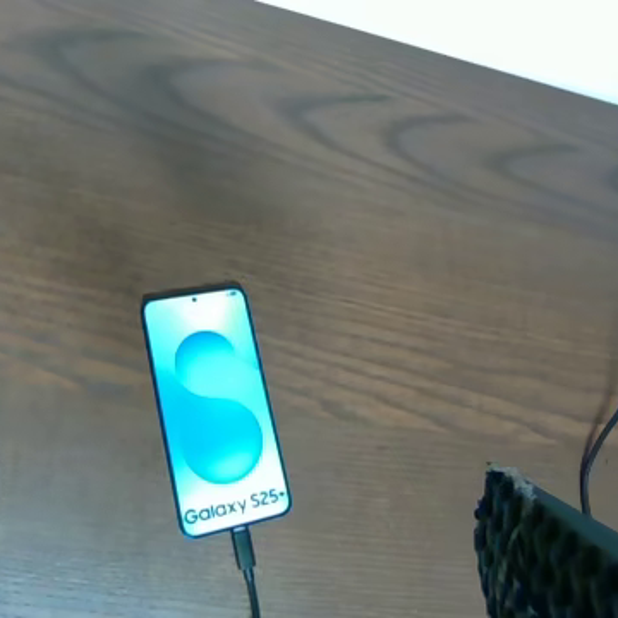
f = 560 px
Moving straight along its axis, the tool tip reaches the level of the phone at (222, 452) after 22 centimetres.
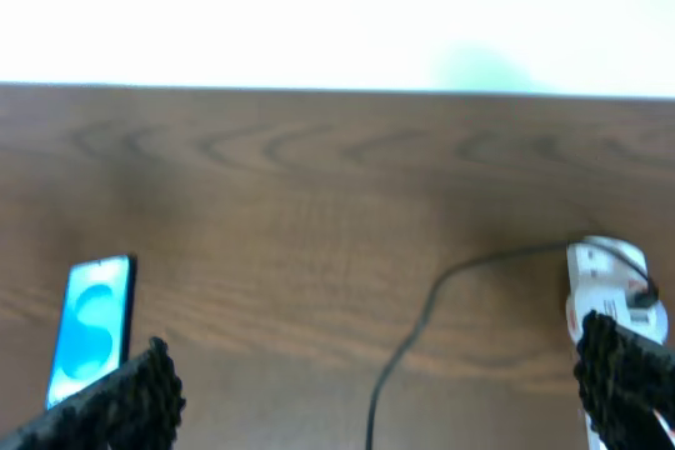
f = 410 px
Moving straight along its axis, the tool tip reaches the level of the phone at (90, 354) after 25 centimetres.
